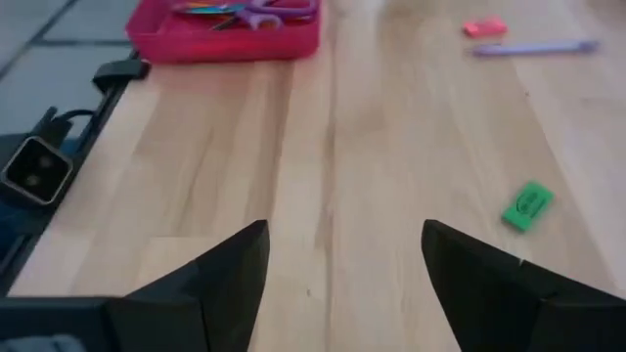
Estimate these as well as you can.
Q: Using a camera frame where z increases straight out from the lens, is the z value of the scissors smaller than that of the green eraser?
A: No
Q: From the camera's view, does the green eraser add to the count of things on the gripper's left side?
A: No
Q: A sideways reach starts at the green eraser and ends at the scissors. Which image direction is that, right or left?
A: Left
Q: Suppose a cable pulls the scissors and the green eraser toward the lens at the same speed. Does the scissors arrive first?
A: No
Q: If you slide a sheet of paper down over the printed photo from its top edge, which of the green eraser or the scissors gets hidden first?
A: The scissors
